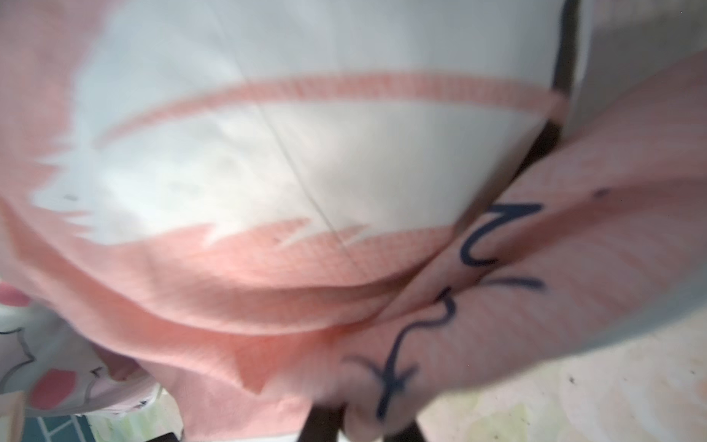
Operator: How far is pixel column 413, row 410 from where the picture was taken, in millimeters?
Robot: about 65 mm
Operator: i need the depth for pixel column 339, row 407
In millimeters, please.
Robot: about 71 mm
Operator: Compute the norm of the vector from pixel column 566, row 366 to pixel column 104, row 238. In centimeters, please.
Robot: about 18.0 cm
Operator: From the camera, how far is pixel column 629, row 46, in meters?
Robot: about 0.090 m
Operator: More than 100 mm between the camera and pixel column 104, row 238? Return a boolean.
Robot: false
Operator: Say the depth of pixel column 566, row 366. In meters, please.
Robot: about 0.120 m
